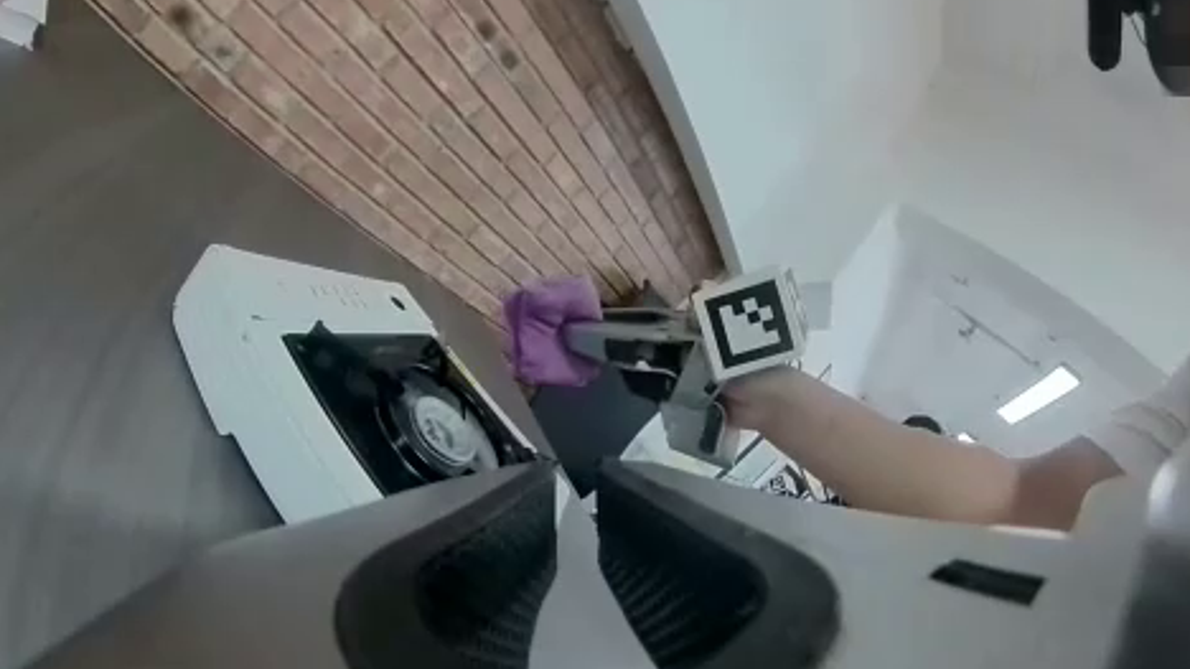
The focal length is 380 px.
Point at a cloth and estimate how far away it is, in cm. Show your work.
Position in the image: (555, 329)
Edges: (551, 278), (551, 385)
Span in the image = 385 - 278 = 107 px
Real span ≈ 9.7 cm
Depth = focal length × real span / span in the image = 380 × 9.7 / 107 = 34.4 cm
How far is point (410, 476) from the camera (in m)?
0.23
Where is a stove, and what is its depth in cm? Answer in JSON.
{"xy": [260, 349], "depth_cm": 20.1}
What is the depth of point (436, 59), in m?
0.62
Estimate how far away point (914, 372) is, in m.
3.04
